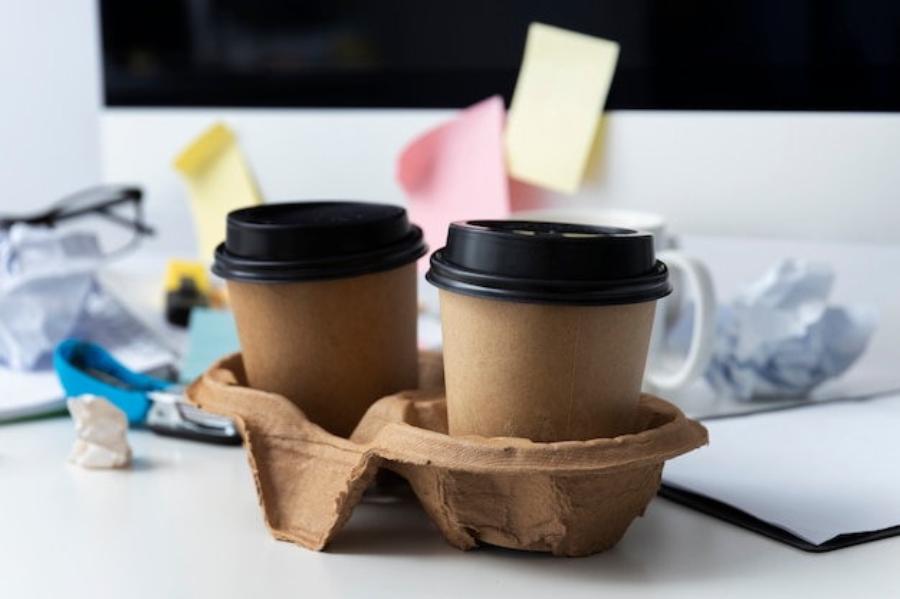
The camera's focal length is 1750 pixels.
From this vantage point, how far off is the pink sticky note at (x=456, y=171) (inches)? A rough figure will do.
37
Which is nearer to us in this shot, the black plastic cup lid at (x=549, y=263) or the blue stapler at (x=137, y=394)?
black plastic cup lid
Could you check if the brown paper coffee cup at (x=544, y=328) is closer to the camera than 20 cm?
No.
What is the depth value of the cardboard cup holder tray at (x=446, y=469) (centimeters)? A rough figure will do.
60
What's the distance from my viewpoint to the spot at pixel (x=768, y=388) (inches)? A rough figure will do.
32
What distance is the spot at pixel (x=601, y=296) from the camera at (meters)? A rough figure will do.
0.58
